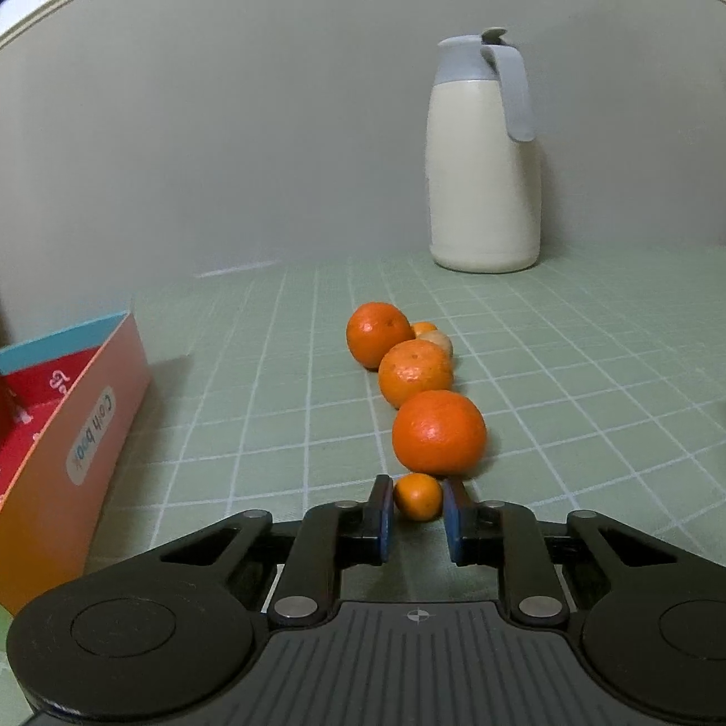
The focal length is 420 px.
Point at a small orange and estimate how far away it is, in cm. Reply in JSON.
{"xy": [417, 496], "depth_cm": 15.0}
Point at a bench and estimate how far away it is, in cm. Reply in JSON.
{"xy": [614, 357], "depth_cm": 27.7}
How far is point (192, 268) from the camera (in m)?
0.51
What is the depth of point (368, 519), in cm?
10.6
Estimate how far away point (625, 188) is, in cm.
54.7
